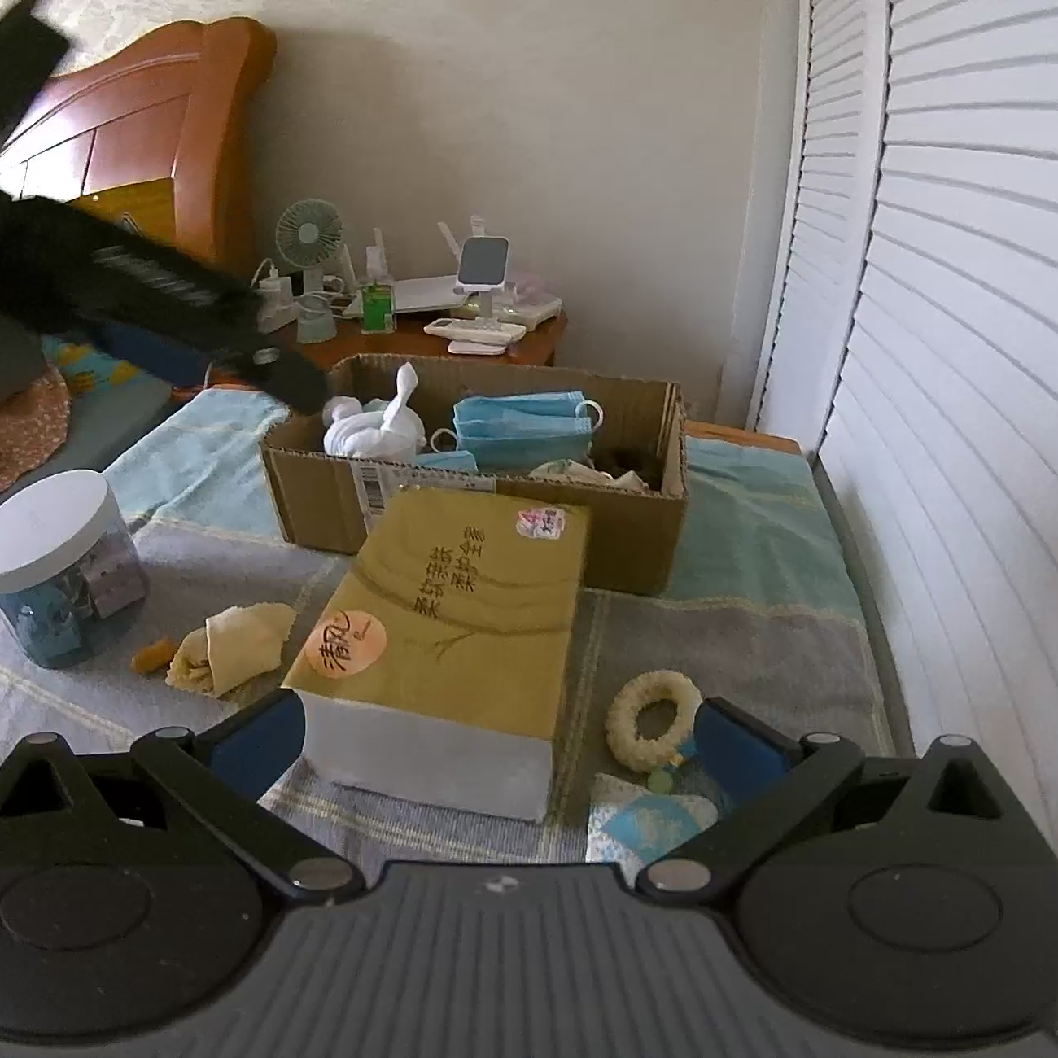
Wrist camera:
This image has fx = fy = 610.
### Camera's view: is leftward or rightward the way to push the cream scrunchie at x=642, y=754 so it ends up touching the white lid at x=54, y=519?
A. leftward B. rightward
A

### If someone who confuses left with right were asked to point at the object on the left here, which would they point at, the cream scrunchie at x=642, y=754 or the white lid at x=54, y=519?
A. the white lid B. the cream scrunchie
B

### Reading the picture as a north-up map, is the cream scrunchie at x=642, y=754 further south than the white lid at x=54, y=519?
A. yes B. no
A

